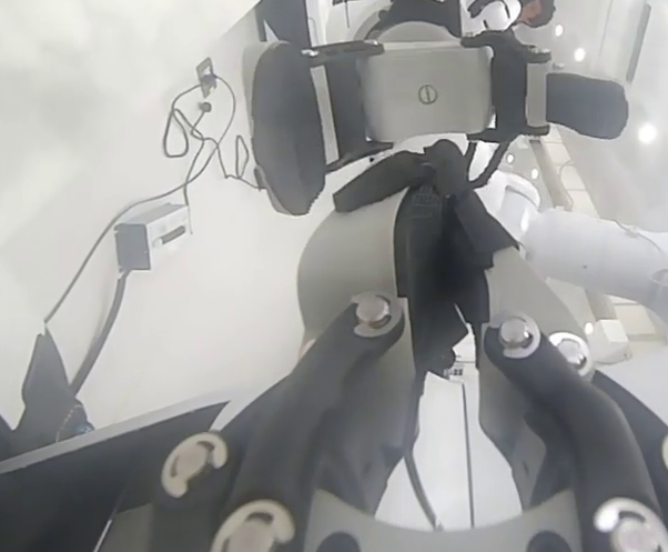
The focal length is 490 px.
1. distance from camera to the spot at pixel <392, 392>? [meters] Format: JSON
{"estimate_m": 0.10}
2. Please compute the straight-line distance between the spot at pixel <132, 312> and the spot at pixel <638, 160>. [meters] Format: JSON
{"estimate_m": 5.48}
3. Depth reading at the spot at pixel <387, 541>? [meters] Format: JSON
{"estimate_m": 0.07}
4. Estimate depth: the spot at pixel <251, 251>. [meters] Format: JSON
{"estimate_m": 2.40}
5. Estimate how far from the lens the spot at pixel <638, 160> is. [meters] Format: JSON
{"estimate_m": 4.97}
